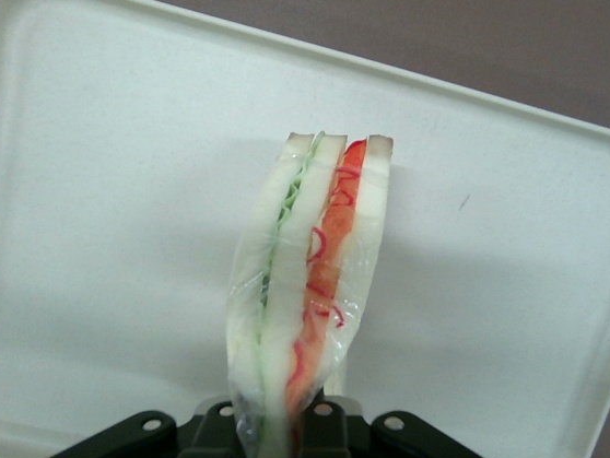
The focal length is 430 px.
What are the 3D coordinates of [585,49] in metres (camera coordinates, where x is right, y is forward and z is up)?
(0.149, 0.221, 0.095)

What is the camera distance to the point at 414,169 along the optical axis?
22.9cm

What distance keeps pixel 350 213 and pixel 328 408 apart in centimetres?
6.3

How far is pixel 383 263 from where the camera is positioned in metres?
0.236

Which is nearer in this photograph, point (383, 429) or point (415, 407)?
point (383, 429)

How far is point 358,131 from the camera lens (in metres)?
0.227

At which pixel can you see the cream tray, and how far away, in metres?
[109, 192], 0.233 metres

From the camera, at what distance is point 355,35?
22.1 cm

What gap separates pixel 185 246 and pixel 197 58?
99 mm

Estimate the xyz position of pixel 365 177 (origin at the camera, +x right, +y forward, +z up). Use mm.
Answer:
(22, 154, 19)

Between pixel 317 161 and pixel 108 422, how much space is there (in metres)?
0.207

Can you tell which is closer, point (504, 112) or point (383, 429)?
point (383, 429)

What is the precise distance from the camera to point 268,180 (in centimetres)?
15.8

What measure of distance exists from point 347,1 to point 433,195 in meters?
0.110

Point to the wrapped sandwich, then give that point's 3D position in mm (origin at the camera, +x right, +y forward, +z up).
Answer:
(312,290), at (2, 134, -19)

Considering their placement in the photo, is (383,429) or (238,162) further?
(238,162)

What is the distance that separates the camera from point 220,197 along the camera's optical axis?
232mm

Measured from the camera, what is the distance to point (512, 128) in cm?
22.6

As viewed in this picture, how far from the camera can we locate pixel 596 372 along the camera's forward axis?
0.801ft
